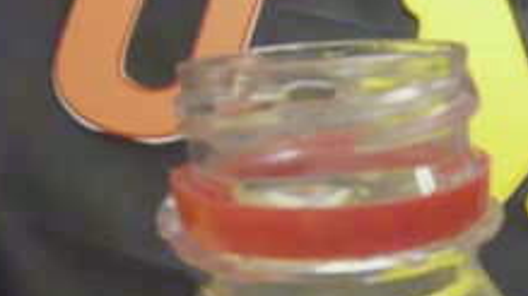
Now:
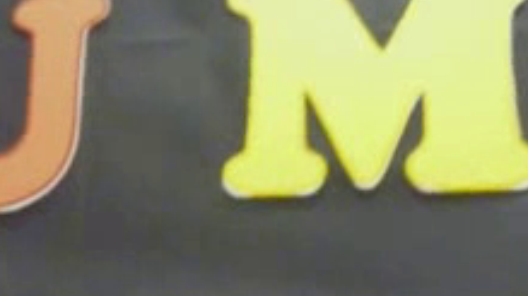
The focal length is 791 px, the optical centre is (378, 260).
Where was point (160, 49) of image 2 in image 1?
[328, 28]
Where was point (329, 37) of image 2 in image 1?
[489, 56]
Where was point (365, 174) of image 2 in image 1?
[487, 196]
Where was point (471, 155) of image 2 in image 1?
out of view
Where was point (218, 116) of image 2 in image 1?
hidden
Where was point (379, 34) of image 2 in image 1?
out of view
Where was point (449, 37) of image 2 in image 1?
out of view
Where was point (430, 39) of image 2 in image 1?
out of view
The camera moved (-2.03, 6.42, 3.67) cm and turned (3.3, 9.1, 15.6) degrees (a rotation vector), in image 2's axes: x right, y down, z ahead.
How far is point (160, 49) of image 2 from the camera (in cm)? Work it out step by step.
Same point in image 1: (328, 28)
Lens distortion: too large to triangulate
Depth by eye ≈ 86.4 cm
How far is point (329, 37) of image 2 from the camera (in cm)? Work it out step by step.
Same point in image 1: (489, 56)
Lens distortion: too large to triangulate
Depth by eye ≈ 83.9 cm
